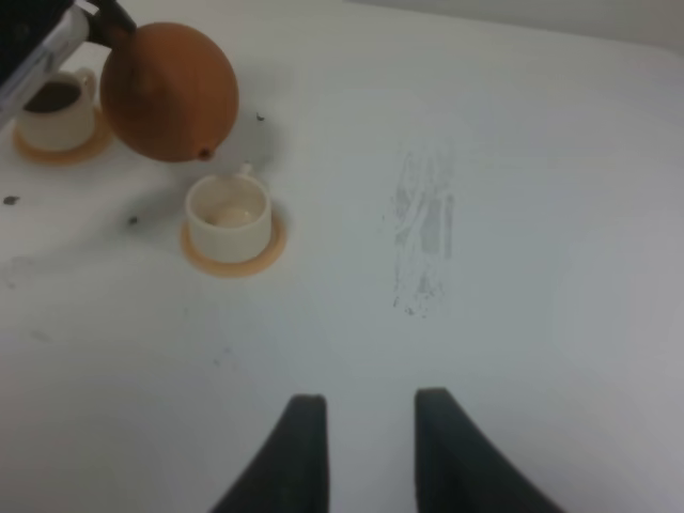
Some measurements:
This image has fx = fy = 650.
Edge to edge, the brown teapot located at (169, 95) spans 8 centimeters.
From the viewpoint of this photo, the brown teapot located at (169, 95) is 39 centimeters away.
